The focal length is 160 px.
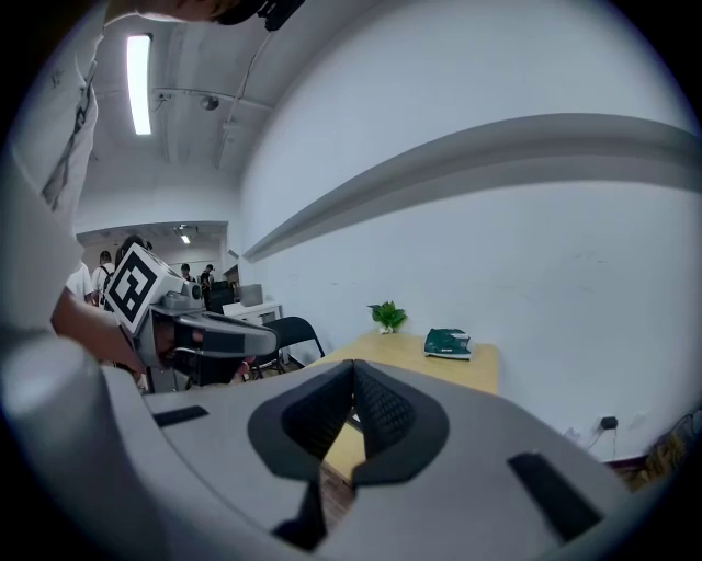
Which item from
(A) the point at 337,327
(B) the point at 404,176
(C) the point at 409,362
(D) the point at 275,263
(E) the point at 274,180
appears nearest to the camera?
(C) the point at 409,362

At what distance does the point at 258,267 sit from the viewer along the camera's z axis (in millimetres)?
2349

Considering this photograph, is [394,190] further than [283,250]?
No

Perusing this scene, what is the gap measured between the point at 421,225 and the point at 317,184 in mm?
633

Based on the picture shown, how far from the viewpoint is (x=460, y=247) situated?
576mm

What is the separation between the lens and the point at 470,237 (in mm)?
543

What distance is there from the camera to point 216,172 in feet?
7.248

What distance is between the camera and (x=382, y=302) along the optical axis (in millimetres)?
868

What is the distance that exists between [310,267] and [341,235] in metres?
0.431

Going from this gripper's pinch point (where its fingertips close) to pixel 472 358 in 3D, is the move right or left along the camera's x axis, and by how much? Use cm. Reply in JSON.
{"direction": "right", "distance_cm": 42.1}

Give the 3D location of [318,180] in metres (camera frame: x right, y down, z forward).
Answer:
(-0.205, -0.579, 0.869)

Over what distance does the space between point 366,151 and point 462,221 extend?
0.499m

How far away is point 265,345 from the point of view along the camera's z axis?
15.3cm

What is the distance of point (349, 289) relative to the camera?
40.33 inches

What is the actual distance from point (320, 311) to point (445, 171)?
3.887 feet

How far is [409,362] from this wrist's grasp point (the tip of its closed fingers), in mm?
545

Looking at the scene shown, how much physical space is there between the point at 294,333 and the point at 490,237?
3.849 ft

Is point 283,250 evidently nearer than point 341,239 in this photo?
No

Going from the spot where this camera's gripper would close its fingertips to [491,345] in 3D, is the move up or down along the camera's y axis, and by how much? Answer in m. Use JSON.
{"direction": "down", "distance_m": 0.206}

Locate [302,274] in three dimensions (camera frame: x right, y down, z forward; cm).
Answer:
(-45.0, -4.5, 140.7)

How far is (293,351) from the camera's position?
1811 millimetres

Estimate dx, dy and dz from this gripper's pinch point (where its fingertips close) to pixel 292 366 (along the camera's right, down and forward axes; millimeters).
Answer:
(-729, 989, 1679)

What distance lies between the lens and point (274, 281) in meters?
1.891

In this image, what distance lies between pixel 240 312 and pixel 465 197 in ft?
6.598

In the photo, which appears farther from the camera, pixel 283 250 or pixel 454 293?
pixel 283 250

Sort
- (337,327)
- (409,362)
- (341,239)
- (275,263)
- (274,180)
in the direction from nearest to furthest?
1. (409,362)
2. (341,239)
3. (337,327)
4. (274,180)
5. (275,263)

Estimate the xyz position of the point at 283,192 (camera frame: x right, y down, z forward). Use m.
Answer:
(-0.572, -0.713, 1.200)
